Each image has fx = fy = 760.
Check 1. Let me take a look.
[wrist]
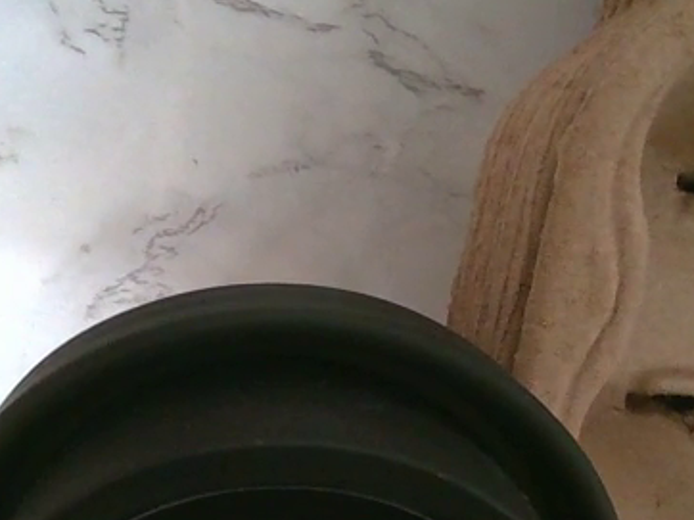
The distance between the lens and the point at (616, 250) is 11.9 cm.
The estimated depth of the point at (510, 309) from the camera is 12.4 cm.
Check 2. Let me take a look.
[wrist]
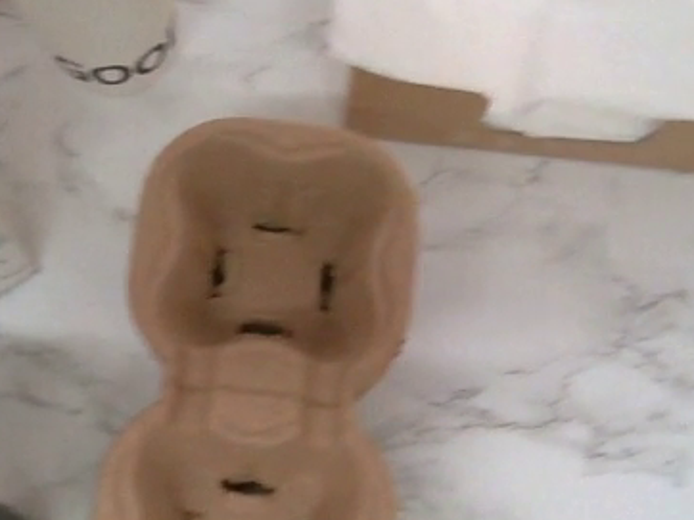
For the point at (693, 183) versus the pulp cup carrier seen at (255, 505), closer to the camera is the pulp cup carrier seen at (255, 505).
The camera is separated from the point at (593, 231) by 38.7 cm.
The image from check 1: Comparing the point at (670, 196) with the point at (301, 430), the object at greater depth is the point at (670, 196).
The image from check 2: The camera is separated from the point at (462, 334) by 36.3 cm.
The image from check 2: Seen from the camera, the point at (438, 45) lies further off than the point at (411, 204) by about 6.2 cm.
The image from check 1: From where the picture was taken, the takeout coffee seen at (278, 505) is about 7.1 cm away.
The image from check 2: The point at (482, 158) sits 39.5 cm from the camera.
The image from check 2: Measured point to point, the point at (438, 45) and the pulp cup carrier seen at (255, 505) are 22.0 cm apart.
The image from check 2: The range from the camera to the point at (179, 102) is 39.1 cm.
